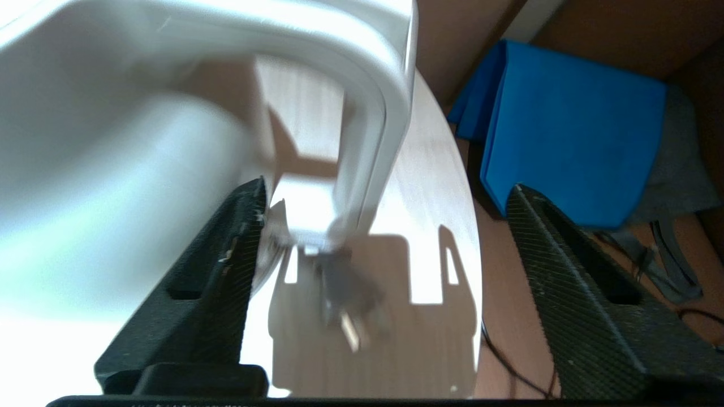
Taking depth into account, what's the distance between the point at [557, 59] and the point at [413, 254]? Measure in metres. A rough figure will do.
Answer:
They're about 0.43 m apart.
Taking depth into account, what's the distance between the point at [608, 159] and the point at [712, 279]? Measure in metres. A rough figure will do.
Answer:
They're about 0.27 m apart.
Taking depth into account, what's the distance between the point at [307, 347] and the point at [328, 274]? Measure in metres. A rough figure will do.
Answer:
They're about 0.04 m apart.
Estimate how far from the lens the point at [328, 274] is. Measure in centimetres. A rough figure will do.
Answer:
The depth is 22 cm.
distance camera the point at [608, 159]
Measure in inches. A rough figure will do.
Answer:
Its depth is about 21 in.
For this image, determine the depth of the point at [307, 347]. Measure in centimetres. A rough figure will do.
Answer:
20 cm from the camera.
